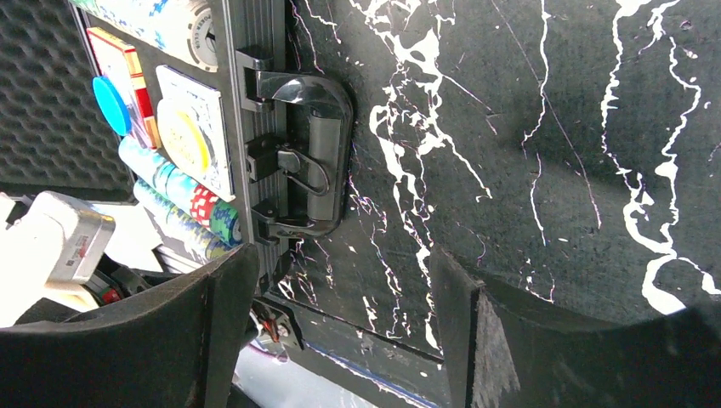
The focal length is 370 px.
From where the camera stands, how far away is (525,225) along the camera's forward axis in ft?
0.674

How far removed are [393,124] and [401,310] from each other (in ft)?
0.537

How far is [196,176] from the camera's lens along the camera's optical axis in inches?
11.97

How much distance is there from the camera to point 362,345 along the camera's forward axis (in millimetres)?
388

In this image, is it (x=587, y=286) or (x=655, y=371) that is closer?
(x=655, y=371)

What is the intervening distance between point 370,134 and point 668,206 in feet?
0.532

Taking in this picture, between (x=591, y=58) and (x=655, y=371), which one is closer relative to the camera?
(x=655, y=371)

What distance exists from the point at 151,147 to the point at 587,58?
0.338m

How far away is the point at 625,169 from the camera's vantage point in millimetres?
162

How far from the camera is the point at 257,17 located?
21.3 centimetres

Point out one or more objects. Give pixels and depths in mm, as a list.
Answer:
- red deck (120, 60): 290 mm
- case handle (309, 157): 254 mm

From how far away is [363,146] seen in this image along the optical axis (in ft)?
0.836

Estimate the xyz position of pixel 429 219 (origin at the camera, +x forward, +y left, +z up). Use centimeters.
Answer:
(24.8, -4.6, -0.8)

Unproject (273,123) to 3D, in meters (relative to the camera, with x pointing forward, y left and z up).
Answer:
(0.265, 0.063, 0.060)

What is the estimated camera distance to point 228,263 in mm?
117

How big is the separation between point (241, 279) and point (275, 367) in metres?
0.543

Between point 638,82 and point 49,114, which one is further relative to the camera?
point 49,114

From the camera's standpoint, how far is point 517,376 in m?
0.067
